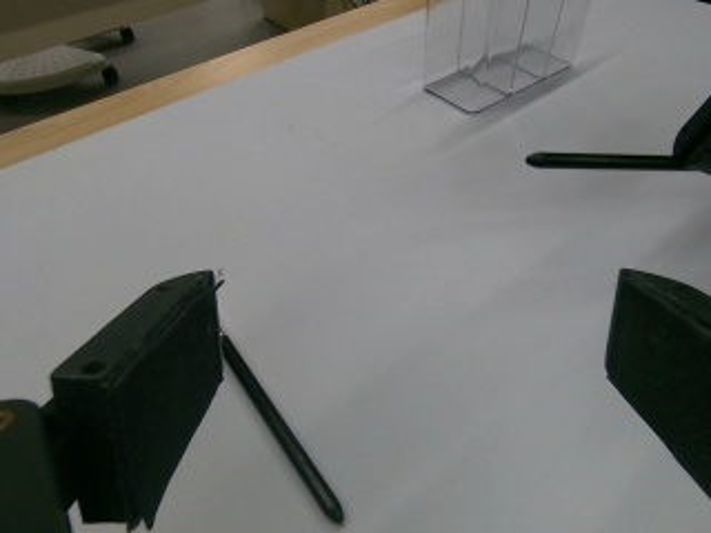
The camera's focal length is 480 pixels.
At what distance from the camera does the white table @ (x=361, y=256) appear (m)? Looks like 0.275 m.
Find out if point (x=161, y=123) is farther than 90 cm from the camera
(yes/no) No.
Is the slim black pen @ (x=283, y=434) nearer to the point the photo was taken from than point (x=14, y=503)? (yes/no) No.
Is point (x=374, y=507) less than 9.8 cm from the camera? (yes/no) No.
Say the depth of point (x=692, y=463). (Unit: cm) The depth is 7.5 cm.
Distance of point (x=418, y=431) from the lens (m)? Close to 0.205 m.
